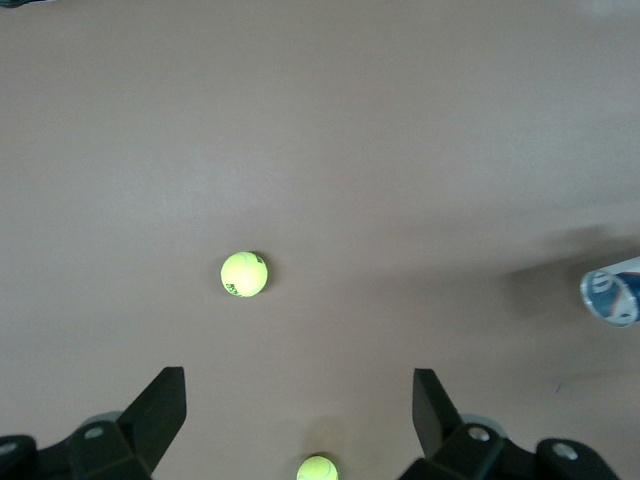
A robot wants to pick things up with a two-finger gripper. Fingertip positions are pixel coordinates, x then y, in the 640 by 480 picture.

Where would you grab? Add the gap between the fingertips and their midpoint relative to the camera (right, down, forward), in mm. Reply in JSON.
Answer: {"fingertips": [[227, 251], [265, 294]], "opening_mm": 88, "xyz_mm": [-119, 45, 604]}

